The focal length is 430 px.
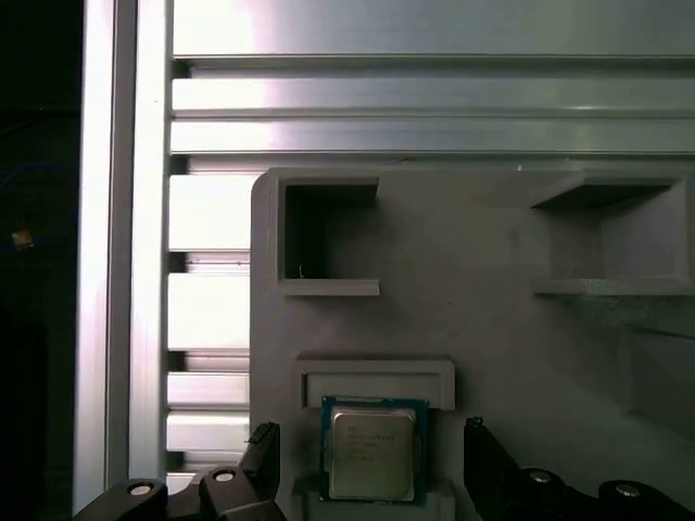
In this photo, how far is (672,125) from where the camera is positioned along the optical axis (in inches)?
6.82

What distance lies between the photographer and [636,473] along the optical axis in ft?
0.530

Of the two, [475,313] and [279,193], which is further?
[475,313]

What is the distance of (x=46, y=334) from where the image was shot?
102.7cm

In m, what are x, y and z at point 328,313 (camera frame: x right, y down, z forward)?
(-0.007, 0.018, 0.165)

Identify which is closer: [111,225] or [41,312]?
[111,225]

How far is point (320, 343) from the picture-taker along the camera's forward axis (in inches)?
6.47

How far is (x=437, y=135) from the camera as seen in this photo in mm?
174

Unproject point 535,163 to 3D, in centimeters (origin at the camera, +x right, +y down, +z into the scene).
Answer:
(7.7, -4.2, 17.4)

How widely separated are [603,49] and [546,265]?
0.307 feet

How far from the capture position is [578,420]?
0.532ft

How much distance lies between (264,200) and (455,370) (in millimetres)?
99

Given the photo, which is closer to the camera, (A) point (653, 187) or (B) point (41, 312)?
(A) point (653, 187)

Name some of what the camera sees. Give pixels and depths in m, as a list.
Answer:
- cpu [371, 454]: 0.149 m
- grey holder block [489, 250]: 0.165 m

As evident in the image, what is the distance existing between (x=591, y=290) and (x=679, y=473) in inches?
3.77

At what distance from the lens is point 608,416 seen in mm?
162

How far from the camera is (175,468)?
173 millimetres

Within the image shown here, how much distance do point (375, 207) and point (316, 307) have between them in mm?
45
